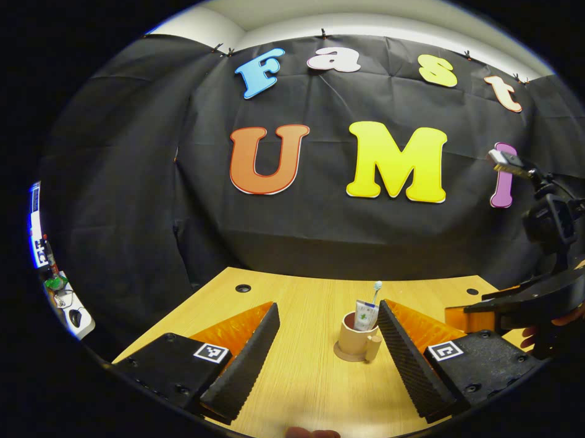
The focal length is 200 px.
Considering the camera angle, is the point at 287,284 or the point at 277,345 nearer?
the point at 277,345

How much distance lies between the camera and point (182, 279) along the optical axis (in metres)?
0.645

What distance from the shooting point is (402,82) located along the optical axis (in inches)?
19.90

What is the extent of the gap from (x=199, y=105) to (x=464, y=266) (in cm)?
134.1

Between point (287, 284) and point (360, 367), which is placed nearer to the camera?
point (360, 367)

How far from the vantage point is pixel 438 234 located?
1.709ft

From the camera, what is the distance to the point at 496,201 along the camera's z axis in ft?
1.399

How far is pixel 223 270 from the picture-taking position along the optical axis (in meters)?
0.622

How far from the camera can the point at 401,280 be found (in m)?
0.570

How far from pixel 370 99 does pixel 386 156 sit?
277 mm

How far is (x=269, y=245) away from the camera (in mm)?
628

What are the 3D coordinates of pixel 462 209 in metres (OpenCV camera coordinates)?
(0.583, -0.042, 0.486)

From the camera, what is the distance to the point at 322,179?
0.612 meters

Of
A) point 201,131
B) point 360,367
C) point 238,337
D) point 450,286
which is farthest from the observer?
point 201,131

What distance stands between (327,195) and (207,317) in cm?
51.9

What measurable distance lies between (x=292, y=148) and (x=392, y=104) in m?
0.419

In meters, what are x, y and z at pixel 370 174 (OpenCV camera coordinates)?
(0.248, -0.167, 0.578)

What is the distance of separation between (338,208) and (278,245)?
235 millimetres

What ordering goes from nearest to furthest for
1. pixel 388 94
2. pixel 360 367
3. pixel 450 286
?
pixel 360 367, pixel 450 286, pixel 388 94

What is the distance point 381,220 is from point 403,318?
0.519m

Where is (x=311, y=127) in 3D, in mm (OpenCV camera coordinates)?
(53, -367, 620)

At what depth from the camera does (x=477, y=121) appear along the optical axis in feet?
1.337

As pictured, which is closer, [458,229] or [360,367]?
[360,367]
